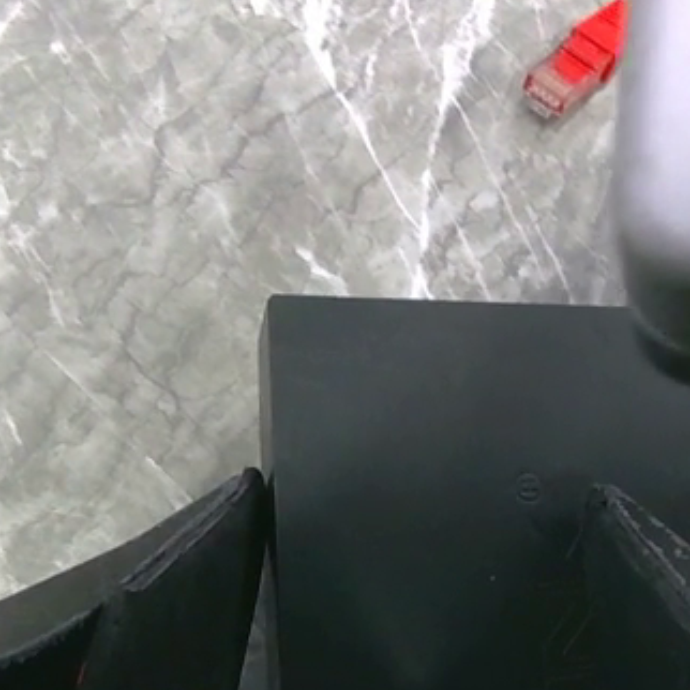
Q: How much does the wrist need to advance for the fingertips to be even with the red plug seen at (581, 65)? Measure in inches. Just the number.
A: 4.2
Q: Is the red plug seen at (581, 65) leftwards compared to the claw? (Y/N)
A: N
